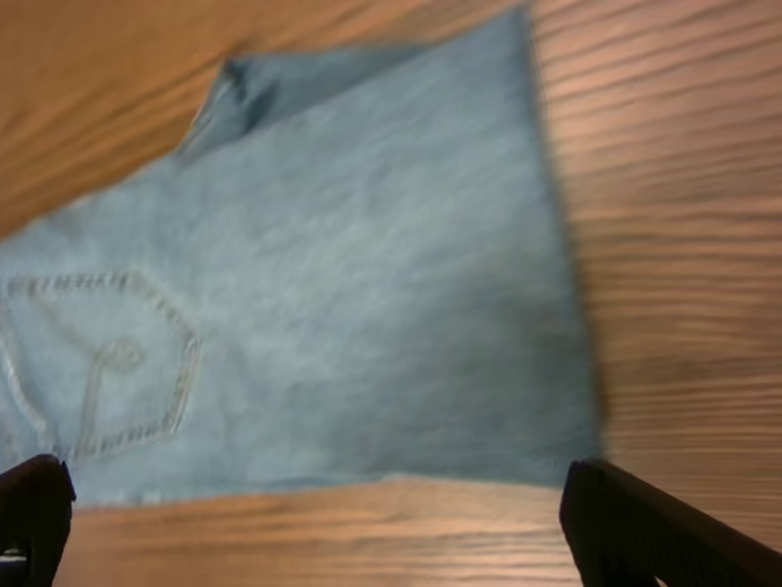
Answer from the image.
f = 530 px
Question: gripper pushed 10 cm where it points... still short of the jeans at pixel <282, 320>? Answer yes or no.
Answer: Yes.

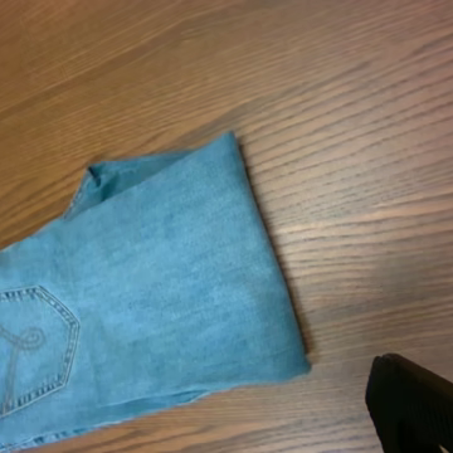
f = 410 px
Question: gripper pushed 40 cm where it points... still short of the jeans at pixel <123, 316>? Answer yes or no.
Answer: No.

